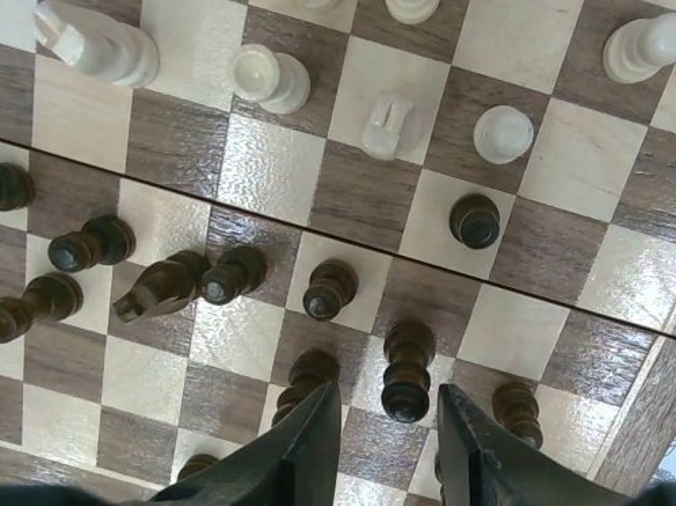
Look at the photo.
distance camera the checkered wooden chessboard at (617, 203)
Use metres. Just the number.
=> 0.164
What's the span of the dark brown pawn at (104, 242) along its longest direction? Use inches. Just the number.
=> 1.1
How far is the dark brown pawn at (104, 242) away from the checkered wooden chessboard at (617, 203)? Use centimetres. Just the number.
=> 16.0
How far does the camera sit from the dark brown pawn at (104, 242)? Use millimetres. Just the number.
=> 165
